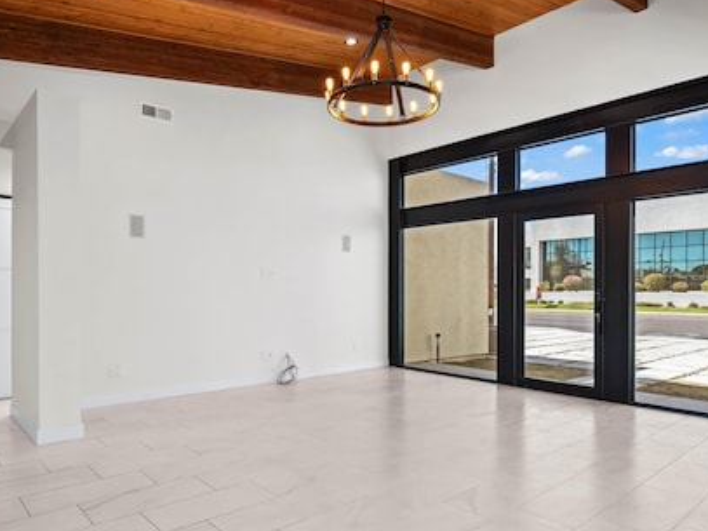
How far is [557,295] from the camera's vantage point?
6.66m

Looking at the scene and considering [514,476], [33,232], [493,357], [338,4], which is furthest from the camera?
[493,357]

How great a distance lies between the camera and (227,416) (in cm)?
557

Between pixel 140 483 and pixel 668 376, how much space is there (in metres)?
5.36

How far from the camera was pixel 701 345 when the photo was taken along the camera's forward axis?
584cm

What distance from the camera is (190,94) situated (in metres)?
6.91

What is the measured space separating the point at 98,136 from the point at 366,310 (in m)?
4.22

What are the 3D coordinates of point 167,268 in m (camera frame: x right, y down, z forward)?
(-2.15, 0.05, 6.65)

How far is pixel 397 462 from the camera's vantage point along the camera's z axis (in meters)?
4.08

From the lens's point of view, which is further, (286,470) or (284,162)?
(284,162)

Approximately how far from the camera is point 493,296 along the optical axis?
7508 mm

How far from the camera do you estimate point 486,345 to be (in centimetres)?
807

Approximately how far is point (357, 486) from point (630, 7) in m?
5.17

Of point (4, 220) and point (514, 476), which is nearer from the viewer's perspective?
point (514, 476)

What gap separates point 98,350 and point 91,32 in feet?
10.9

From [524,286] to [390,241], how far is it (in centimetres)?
245

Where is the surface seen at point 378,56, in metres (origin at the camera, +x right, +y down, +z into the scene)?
(0.30, -2.53, 7.05)

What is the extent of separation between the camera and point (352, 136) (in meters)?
8.49

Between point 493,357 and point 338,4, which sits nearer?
point 338,4

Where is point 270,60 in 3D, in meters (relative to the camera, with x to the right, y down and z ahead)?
(-1.02, -2.52, 7.17)

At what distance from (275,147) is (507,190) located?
10.0 ft

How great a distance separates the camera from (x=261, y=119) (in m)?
7.51

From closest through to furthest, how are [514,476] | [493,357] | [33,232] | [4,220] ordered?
1. [514,476]
2. [33,232]
3. [4,220]
4. [493,357]
